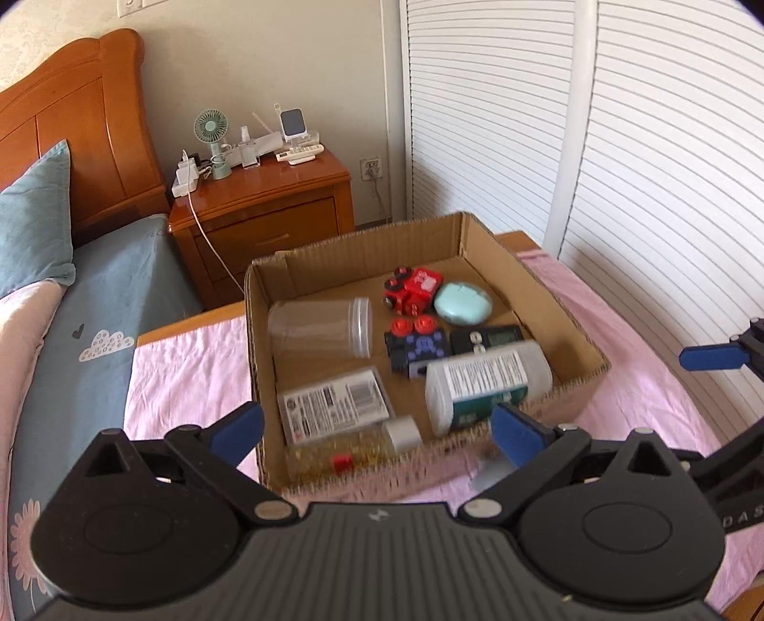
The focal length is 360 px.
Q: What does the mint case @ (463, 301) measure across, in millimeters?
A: 58 millimeters
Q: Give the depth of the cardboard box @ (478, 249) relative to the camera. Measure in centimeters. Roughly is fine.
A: 39 centimeters
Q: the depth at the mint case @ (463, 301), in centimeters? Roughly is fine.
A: 34 centimeters
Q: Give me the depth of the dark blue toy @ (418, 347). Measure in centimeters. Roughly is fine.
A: 29 centimeters
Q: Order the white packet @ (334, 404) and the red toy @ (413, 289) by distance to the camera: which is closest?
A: The white packet
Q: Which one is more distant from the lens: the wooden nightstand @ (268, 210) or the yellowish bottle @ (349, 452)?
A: The wooden nightstand
